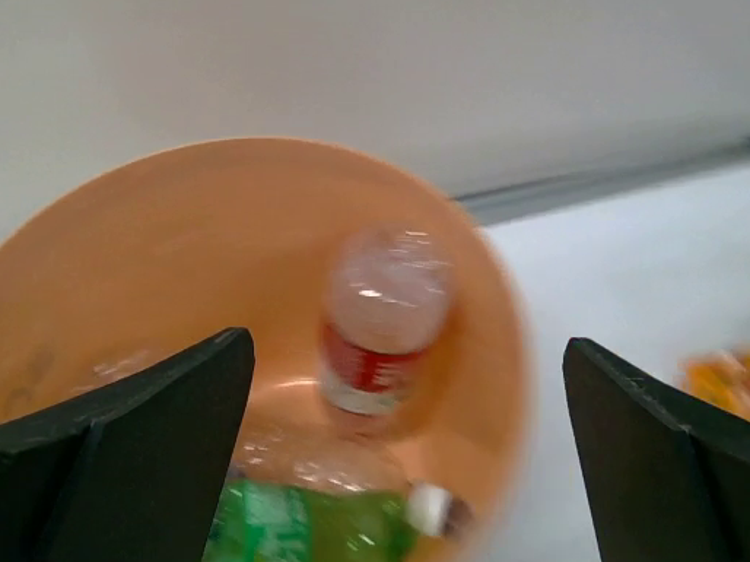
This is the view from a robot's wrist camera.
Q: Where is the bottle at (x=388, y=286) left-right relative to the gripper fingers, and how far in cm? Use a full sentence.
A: Relative to the jaws, the side-to-side position of the bottle at (x=388, y=286) is 1.4 cm left.
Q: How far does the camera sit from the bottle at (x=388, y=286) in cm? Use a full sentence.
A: Judging by eye, the bottle at (x=388, y=286) is 27.5 cm from the camera.
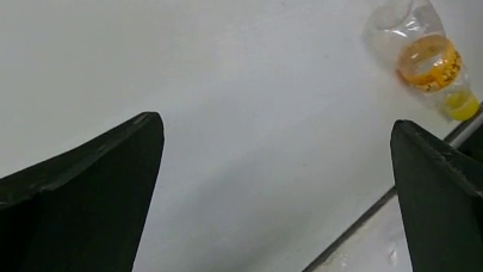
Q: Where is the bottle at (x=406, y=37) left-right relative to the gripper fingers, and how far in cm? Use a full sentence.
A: Relative to the jaws, the side-to-side position of the bottle at (x=406, y=37) is 11.9 cm right.
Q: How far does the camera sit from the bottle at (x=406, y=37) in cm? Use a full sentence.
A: Judging by eye, the bottle at (x=406, y=37) is 48.0 cm from the camera.
